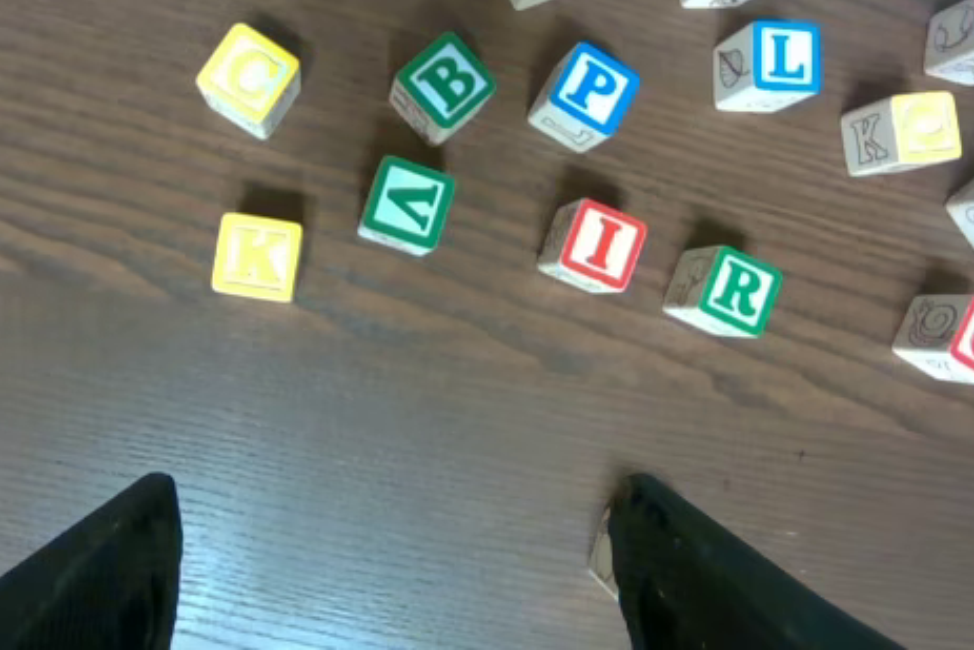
**Question:** Which is closer to the manipulator's fingertips, the yellow cube seen at (257,249) or the green-faced cube seen at (726,285)?
**Answer:** yellow cube

**Question:** Which way should the end effector shift to line up with the red-faced cube seen at (594,238), left or right?
**Answer:** right

**Question:** How far forward is the red-faced cube seen at (594,238), measured from the fingertips along where the gripper points? Report lengths in centimeters. Digits only.
**Answer:** 18.0

